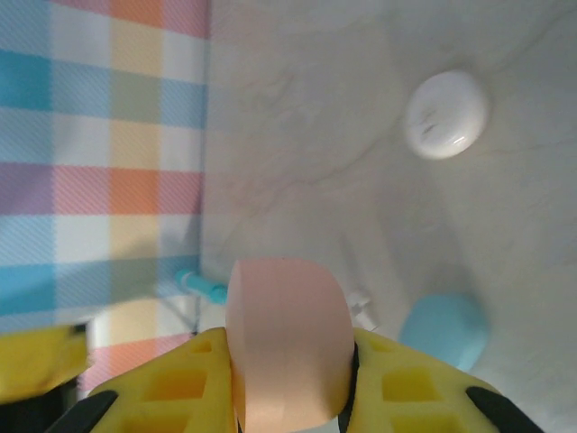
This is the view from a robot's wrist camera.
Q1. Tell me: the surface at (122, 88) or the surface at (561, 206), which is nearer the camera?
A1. surface at (561, 206)

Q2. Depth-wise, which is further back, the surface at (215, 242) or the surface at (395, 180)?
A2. surface at (215, 242)

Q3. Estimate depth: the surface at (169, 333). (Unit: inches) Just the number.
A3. 29.4

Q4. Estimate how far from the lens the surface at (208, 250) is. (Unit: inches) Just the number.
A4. 25.8

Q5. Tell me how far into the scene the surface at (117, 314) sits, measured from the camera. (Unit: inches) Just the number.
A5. 27.2

